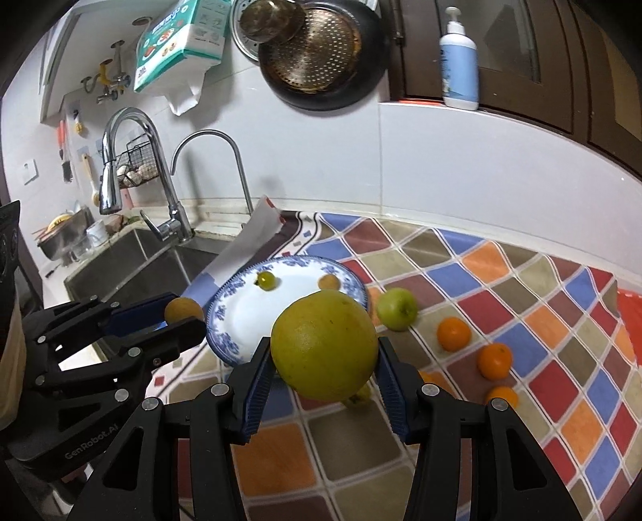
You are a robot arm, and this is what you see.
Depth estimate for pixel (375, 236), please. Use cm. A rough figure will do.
~43 cm
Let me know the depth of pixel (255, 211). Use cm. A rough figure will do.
~44 cm
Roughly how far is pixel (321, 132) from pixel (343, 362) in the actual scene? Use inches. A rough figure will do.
~16 in
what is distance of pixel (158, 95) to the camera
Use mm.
~362 mm
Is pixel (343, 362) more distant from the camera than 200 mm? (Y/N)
N
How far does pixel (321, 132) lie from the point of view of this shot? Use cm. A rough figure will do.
~39 cm
